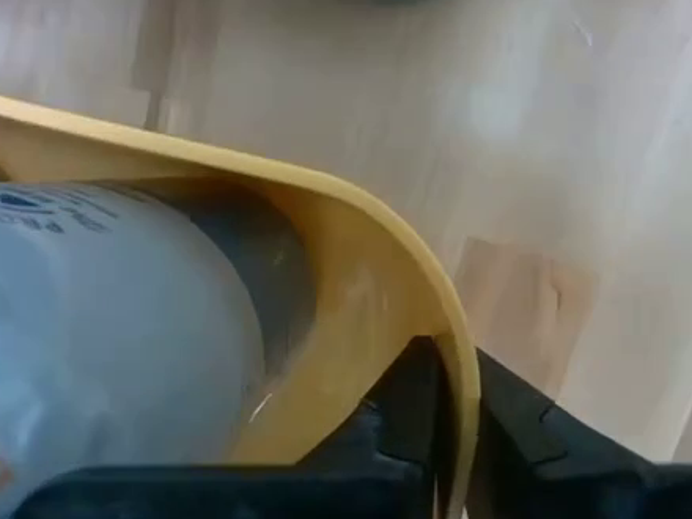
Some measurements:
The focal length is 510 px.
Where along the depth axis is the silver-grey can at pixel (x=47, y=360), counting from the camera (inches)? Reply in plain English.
The estimated depth of the silver-grey can at pixel (x=47, y=360) from the camera is 2.6 in.

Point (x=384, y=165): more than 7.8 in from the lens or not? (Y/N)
N

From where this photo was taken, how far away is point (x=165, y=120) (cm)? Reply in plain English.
Point (x=165, y=120) is at a depth of 15.8 cm.

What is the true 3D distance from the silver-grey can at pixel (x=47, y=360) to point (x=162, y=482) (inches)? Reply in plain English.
The distance from the silver-grey can at pixel (x=47, y=360) to point (x=162, y=482) is 1.5 in.

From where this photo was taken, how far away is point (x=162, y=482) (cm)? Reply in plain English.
The distance between the lens and point (x=162, y=482) is 3.6 cm.

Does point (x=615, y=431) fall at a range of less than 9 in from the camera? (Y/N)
Y

